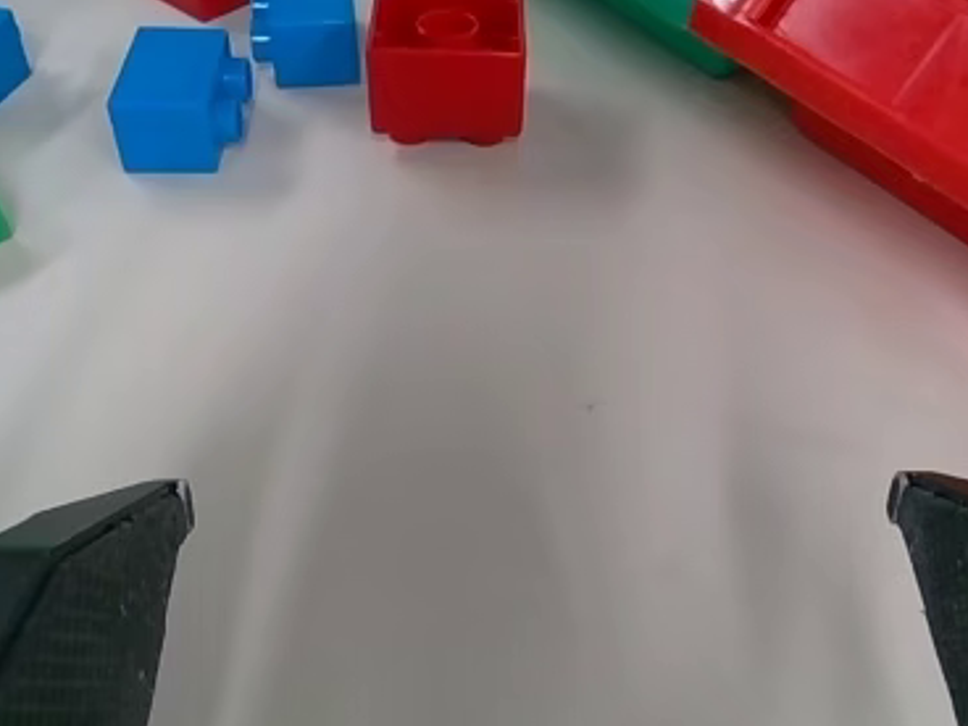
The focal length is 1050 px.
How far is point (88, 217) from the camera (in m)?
0.218
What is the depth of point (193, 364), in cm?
18.9
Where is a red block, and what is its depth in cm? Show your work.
Position in the image: (445, 43)
Opposite edges: (369, 61), (524, 61)
Apparent size = 524 − 369 = 155 px
Physical size ≈ 3.2 cm
Depth = focal length × physical size ÷ apparent size = 1050 × 3.2 ÷ 155 = 21.7 cm
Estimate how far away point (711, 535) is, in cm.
16.3
